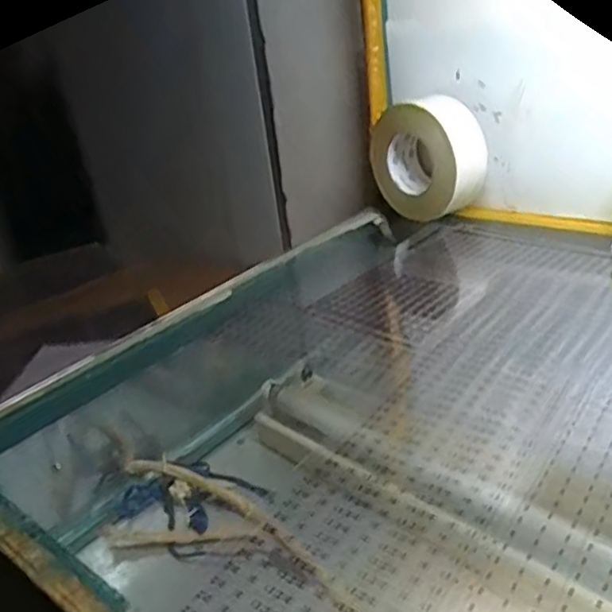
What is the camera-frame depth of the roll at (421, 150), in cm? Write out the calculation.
Opposite edges: (428, 96), (428, 221)
Actual size parallel to the image plane ≈ 15.0 cm
Size in pixels = 221 - 96 = 125 px
Focal length ≈ 630 px
Distance from the camera = focal length * actual size / size in pixels = 630 * 15.0 / 125 = 75.6 cm
